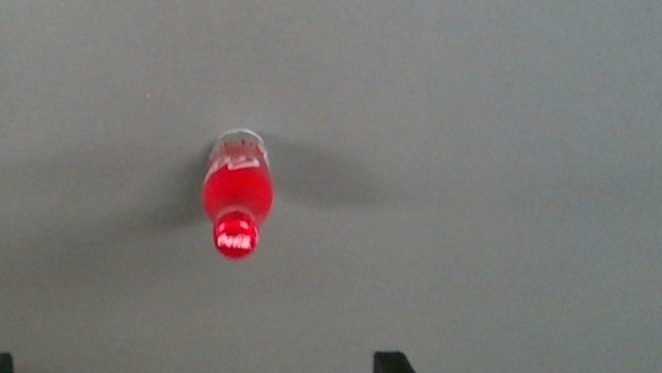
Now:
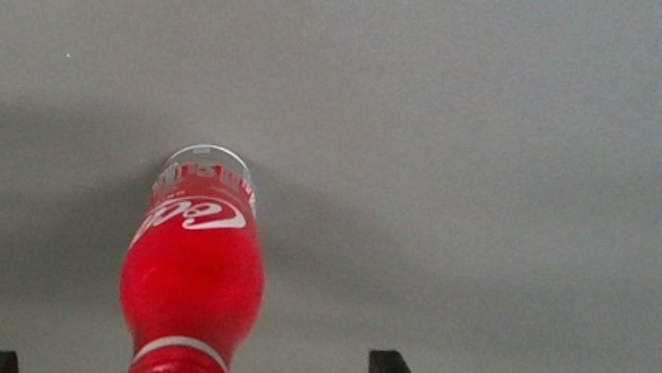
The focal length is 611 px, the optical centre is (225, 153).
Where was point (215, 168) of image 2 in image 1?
[242, 141]
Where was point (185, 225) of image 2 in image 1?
[230, 167]
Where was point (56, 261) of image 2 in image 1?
[163, 215]
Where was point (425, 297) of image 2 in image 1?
[386, 194]
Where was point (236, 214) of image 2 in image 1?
[256, 161]
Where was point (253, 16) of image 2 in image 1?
[247, 52]
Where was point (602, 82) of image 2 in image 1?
[460, 45]
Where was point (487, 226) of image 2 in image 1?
[412, 144]
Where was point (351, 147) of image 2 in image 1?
[319, 114]
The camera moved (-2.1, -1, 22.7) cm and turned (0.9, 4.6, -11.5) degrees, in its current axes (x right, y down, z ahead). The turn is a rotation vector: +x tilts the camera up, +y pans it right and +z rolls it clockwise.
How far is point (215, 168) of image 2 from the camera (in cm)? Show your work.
In image 1: (242, 141)
Lens distortion: small
Corrected for the turn = (242, 141) rotated by (-0.9, -4.6, 11.5) degrees = (194, 149)
Shift in x = 194 − 215 = -21 px
Pixels from centre = 194 − 225 = -31 px
Depth = (focal length × move right − pixels from centre × move ahead) / shift = (611 × (-2.1) − (-31) × 22.7) / (-21) = (-1283.1 − (-703.7)) / (-21) = -579.4 / (-21) = 27.6 cm
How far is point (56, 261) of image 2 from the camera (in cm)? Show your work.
In image 1: (163, 215)
Lens distortion: small
Corrected for the turn = (163, 215) rotated by (-0.9, -4.6, 11.5) degrees = (101, 207)
Shift in y = 207 − 261 = -54 px
Pixels from centre = 207 − 153 = 54 px
Depth = (focal length × move down − pixels from centre × move ahead) / shift = (611 × (-1) − 54 × 22.7) / (-54) = (-611 − 1225.8) / (-54) = -1836.8 / (-54) = 34.0 cm
